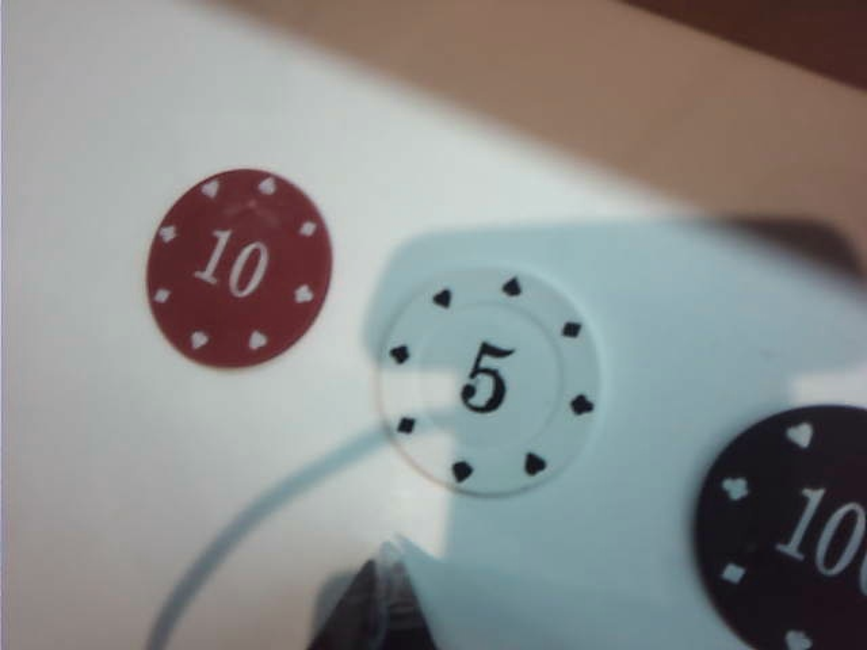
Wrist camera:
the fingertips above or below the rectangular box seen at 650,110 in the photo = below
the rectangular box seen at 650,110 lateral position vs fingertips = 0.044 metres right
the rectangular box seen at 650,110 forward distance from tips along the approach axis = 0.048 metres
